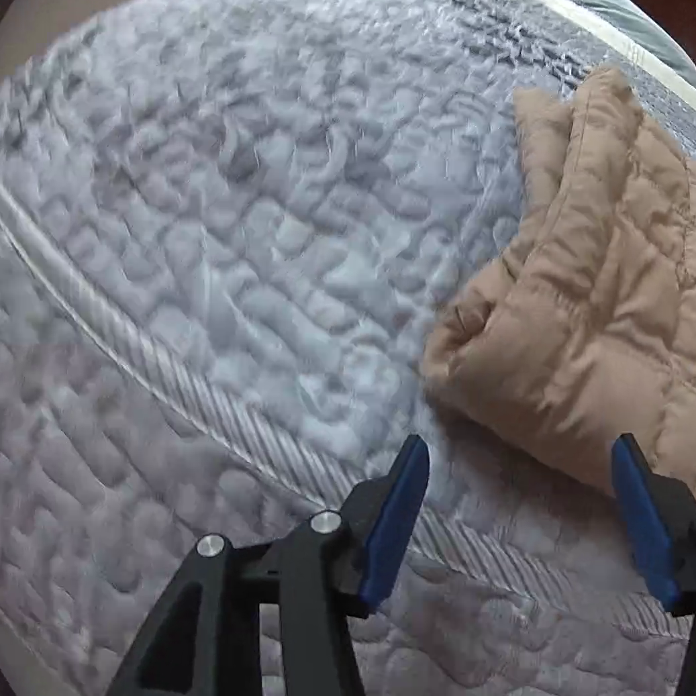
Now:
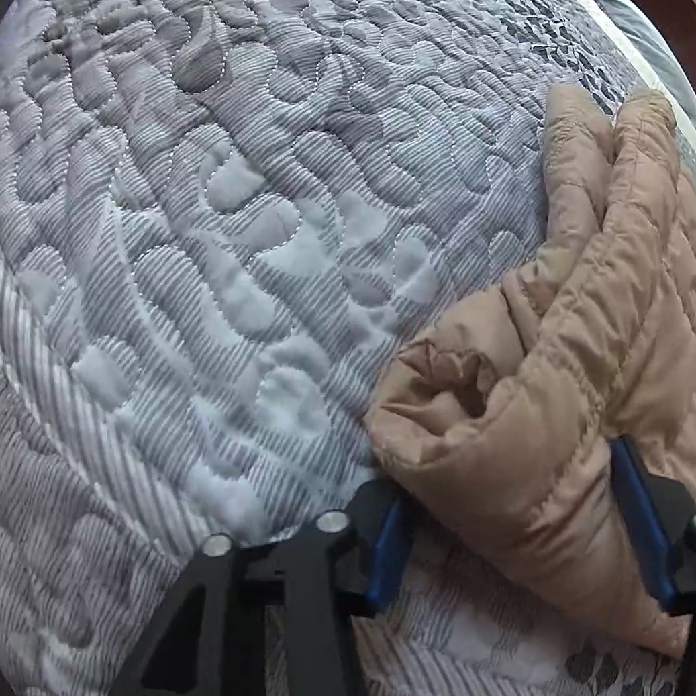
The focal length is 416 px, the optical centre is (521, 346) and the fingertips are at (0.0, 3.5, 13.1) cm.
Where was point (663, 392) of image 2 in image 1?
[645, 304]
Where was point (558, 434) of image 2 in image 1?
[542, 336]
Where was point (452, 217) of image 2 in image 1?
[459, 218]
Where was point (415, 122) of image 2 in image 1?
[413, 156]
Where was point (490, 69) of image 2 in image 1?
[464, 92]
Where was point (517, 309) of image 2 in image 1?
[512, 268]
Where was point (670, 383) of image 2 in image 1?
[650, 297]
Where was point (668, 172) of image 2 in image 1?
[616, 134]
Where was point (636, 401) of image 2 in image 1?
[620, 312]
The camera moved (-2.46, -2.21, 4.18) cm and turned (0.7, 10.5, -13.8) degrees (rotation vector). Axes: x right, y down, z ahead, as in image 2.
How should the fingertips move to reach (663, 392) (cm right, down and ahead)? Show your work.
Match in image 1: (645, 304)
Lens distortion: small
Without the rotation = (645, 304) rotated by (-0.7, -10.5, 13.8) degrees = (572, 331)
Parallax in x = 572 - 663 = -91 px
Pixels from centre = 572 - 521 = 51 px
Depth = (focal length × move right - pixels from centre × move ahead) / parallax = (416 × (-2.46) - 51 × 4.18) / (-91) = (-1023.36 - 213.18) / (-91) = -1236.54 / (-91) = 13.6 cm
Right of the camera ≈ 4.8 cm
Down from the camera ≈ 1.6 cm
From the fingertips = (right, down, depth) - fingertips = (4.8, 1.6, 13.6) - (0.0, 3.5, 13.1) = (4.8, -1.9, 0.5) cm
If I closed now, would that point be between the fingertips? maybe
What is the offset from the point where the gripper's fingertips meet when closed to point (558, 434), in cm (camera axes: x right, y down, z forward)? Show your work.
Match in image 1: (542, 336)
Lens distortion: small
Without the rotation = (542, 336) rotated by (-0.7, -10.5, 13.8) degrees = (467, 337)
Parallax in y = 337 - 434 = -97 px
Pixels from centre = 337 - 346 = -9 px
Depth = (focal length × move down - pixels from centre × move ahead) / parallax = (416 × (-2.21) - (-9) × 4.18) / (-97) = (-919.36 - (-37.62)) / (-97) = -881.74 / (-97) = 9.1 cm
Right of the camera = (x - centre x) × depth / focal length = (558 - 521) × 9.1 / 416 = 0.8 cm
Down from the camera = (y - centre y) × depth / focal length = (434 - 346) × 9.1 / 416 = 1.9 cm
From the fingertips = (right, down, depth) - fingertips = (0.8, 1.9, 9.1) - (0.0, 3.5, 13.1) = (0.8, -1.6, -4.0) cm
If I closed now, would that point be between the fingertips? no
